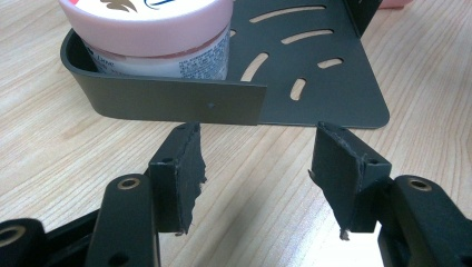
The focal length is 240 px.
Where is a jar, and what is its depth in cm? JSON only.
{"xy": [161, 38], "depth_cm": 11.6}
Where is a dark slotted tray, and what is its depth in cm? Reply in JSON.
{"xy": [341, 99], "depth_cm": 18.6}
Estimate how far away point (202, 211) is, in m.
0.14
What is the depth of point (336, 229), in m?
0.14
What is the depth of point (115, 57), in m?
0.13
